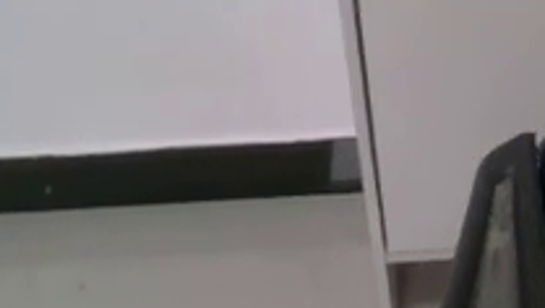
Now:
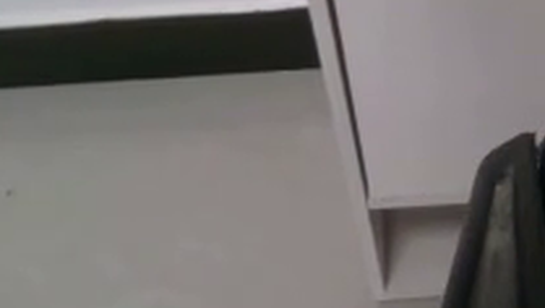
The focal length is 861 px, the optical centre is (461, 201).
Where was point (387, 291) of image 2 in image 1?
out of view
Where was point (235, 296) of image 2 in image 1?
out of view
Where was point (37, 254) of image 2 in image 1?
out of view
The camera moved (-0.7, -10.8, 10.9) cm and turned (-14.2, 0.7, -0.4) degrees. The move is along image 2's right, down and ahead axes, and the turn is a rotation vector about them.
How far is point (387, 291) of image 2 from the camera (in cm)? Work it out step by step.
Match in image 1: out of view, so can't triangulate
Depth by eye ≈ 56.4 cm
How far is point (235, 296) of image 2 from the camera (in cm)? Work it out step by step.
Match in image 1: out of view, so can't triangulate
Depth by eye ≈ 58.0 cm
